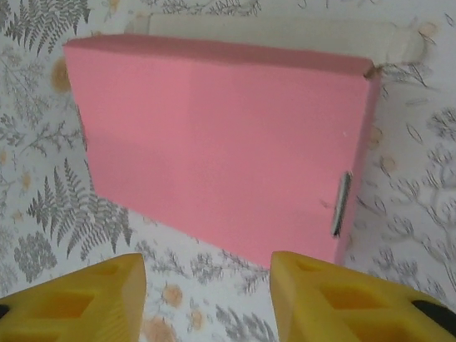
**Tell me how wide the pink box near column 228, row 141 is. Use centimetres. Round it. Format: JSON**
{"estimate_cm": 13}

